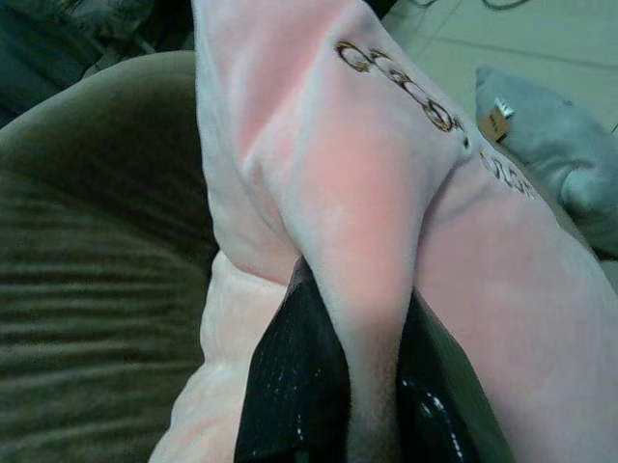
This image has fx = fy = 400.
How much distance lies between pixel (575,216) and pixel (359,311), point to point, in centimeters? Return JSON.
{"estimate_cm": 52.4}
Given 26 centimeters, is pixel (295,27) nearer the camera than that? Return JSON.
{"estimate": true}
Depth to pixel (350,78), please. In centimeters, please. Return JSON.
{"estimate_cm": 10.7}
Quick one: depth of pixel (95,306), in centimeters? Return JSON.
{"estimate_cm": 51.0}
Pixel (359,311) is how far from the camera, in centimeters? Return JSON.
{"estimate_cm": 6.4}
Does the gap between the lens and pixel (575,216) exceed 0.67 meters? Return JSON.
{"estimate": false}
